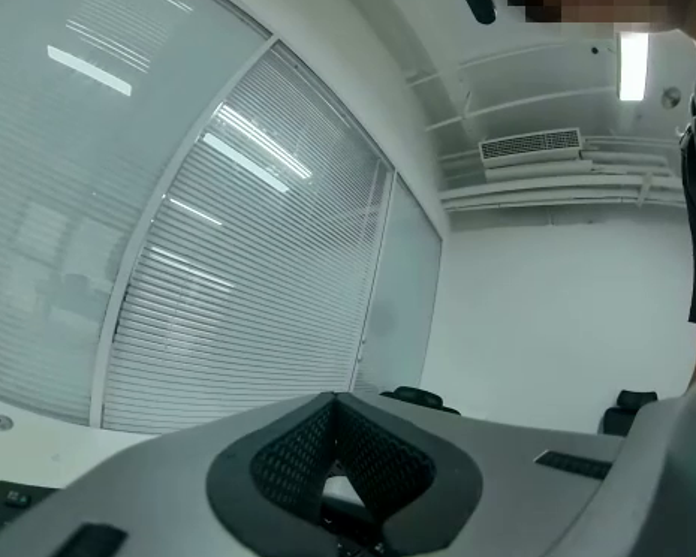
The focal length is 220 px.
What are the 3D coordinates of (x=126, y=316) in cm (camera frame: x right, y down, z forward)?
(-57.1, 9.6, 42.6)

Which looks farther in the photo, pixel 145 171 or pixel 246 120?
pixel 246 120

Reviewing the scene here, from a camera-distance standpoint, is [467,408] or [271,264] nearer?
[271,264]

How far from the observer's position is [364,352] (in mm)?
1180

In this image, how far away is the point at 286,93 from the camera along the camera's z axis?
79.2cm

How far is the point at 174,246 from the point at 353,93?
1.228m

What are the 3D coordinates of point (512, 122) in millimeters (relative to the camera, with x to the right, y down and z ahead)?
(1574, -1476, 1660)

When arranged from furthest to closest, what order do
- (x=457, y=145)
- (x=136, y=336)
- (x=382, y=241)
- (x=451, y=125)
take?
(x=457, y=145)
(x=451, y=125)
(x=382, y=241)
(x=136, y=336)

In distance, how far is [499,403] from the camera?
4.852 ft

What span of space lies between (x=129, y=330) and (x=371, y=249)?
111.2 cm

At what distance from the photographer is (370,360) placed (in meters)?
1.227

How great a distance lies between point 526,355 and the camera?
1520 millimetres

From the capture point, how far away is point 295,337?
85.4 cm

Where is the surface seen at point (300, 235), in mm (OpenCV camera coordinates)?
(-187, -170, 869)

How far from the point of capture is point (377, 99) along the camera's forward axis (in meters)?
1.266

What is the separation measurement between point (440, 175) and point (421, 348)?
166.8 centimetres

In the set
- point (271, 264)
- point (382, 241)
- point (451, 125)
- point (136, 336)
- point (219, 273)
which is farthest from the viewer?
point (451, 125)

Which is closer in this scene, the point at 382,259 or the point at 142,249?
the point at 142,249

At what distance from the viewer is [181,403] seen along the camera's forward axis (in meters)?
0.520

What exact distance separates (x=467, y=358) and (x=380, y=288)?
110.1 cm

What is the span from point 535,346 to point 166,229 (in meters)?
2.348

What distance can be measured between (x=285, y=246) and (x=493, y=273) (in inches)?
74.06

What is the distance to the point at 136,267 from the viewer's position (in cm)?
45.1
